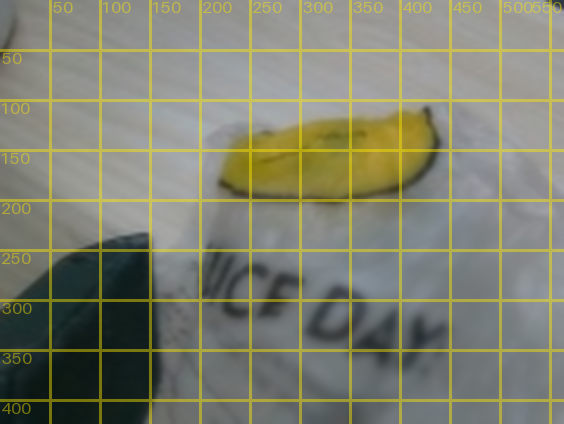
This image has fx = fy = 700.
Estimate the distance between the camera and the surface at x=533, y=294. Judging by eye, the surface at x=533, y=294 is 17.1 centimeters from the camera.
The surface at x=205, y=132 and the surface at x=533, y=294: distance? The surface at x=205, y=132 and the surface at x=533, y=294 are 14.9 centimeters apart.
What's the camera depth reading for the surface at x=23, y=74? The surface at x=23, y=74 has a depth from the camera of 30.1 centimeters.
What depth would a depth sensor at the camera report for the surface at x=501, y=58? The z-distance from the camera to the surface at x=501, y=58 is 27.7 centimeters.
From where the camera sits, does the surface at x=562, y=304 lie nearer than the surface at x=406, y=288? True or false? False
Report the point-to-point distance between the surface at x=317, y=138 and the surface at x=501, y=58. The surface at x=317, y=138 and the surface at x=501, y=58 sit about 14.4 centimeters from each other.
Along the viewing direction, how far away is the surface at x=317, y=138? The depth at the surface at x=317, y=138 is 16.8 centimeters.
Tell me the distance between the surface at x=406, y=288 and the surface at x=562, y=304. Taking depth into account, the surface at x=406, y=288 and the surface at x=562, y=304 are 5.4 centimeters apart.
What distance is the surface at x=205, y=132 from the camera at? Measured from the camera, the surface at x=205, y=132 is 27.5 centimeters away.
